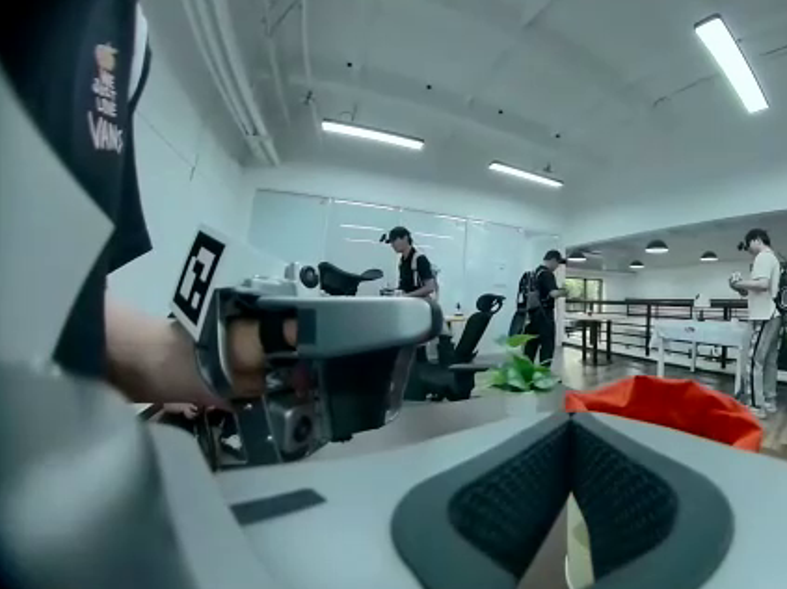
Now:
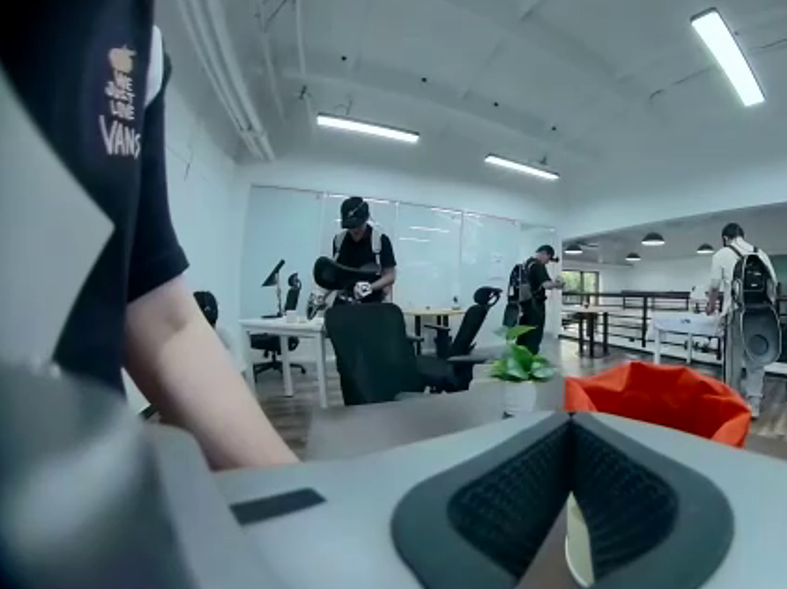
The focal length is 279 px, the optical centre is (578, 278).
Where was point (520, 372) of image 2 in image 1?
[521, 382]
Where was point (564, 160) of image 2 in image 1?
[569, 168]
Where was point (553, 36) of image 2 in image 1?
[557, 44]
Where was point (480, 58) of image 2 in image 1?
[485, 66]
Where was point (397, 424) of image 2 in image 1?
[398, 429]
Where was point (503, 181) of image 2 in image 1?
[507, 188]
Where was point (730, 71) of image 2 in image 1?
[733, 78]
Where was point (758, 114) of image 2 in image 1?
[762, 120]
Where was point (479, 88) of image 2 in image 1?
[483, 95]
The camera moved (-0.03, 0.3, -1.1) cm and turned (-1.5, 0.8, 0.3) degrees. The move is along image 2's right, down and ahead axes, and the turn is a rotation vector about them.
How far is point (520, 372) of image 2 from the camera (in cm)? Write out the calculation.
Same point in image 1: (521, 382)
Lens distortion: small
Corrected for the turn = (521, 382) rotated by (1.5, -0.8, -0.3) degrees = (518, 374)
Disparity in x = 518 - 520 = -2 px, too small to triangulate
Depth by eye: about 65.0 cm
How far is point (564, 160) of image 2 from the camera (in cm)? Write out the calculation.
Same point in image 1: (569, 168)
Lens distortion: small
Corrected for the turn = (569, 168) rotated by (1.5, -0.8, -0.3) degrees = (564, 159)
Disparity in y = 159 - 160 = -1 px, too small to triangulate
Depth by eye: about 532.0 cm
